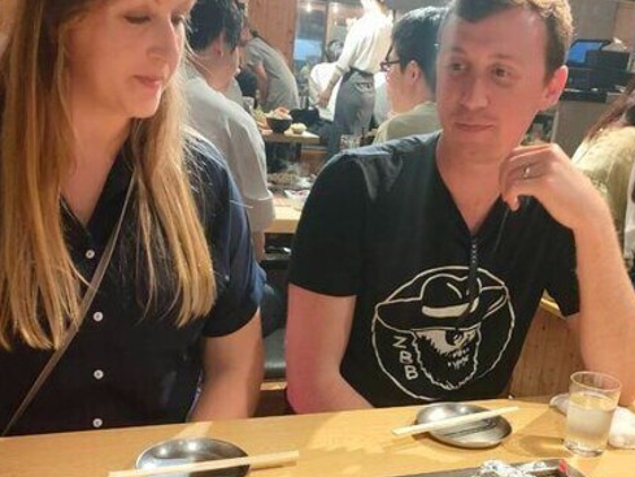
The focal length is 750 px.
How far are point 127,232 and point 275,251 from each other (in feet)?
7.70

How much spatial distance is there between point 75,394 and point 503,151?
1.06 meters

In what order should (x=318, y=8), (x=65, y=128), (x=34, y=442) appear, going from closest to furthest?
(x=34, y=442), (x=65, y=128), (x=318, y=8)

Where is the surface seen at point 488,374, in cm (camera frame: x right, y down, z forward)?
(42, 33, 179)

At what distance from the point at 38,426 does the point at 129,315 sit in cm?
28

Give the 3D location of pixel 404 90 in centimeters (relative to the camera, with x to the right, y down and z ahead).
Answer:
(42, -70, 358)

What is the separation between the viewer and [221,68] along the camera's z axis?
346cm

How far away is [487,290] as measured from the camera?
1.75 metres

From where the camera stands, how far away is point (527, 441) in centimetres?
133

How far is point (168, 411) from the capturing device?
159 cm

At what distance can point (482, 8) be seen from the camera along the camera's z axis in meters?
1.64

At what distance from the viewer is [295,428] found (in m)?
1.30

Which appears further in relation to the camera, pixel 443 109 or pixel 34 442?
pixel 443 109

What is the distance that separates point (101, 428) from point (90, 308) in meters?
0.25

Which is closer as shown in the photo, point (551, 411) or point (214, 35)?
point (551, 411)

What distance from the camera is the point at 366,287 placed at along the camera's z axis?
5.79ft

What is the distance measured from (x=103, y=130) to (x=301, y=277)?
0.53 m

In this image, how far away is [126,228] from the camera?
148cm

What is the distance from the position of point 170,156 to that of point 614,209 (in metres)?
2.91

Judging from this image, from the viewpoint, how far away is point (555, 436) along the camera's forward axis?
1352 mm

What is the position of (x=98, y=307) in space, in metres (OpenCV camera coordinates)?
(-0.42, 0.13, 1.45)

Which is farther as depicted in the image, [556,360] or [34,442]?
[556,360]

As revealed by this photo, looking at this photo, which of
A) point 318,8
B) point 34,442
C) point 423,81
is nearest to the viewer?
point 34,442
